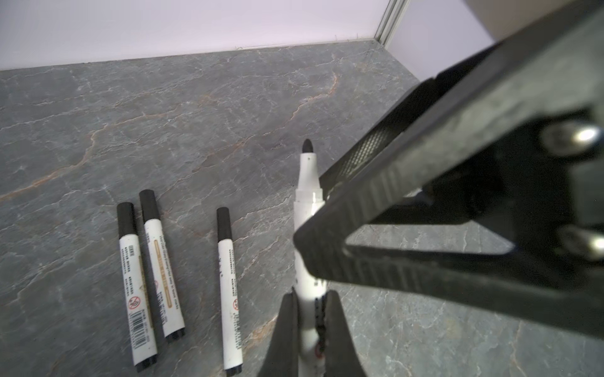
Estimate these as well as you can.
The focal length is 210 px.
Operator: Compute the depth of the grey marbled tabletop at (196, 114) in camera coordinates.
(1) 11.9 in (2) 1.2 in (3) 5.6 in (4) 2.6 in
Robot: 1
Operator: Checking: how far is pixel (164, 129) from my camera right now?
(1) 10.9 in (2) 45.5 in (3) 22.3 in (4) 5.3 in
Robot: 1
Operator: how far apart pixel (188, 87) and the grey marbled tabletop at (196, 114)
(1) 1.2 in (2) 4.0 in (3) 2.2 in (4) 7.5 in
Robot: 3
